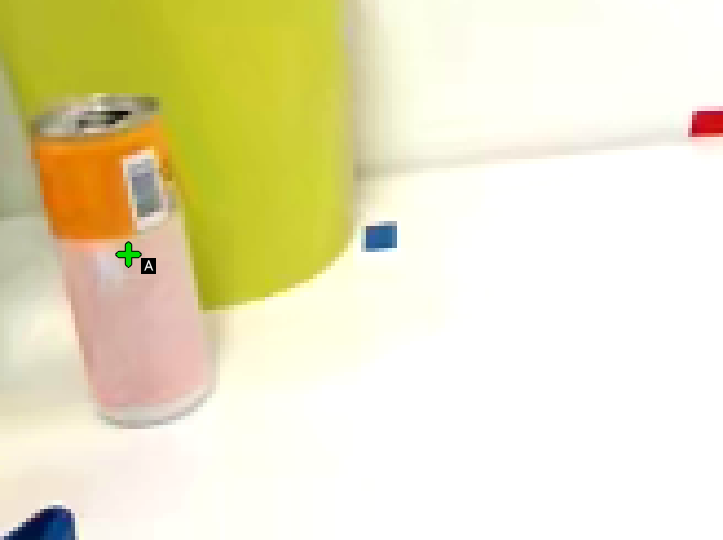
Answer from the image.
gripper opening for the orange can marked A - 50 mm.
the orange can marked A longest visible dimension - 139 mm.
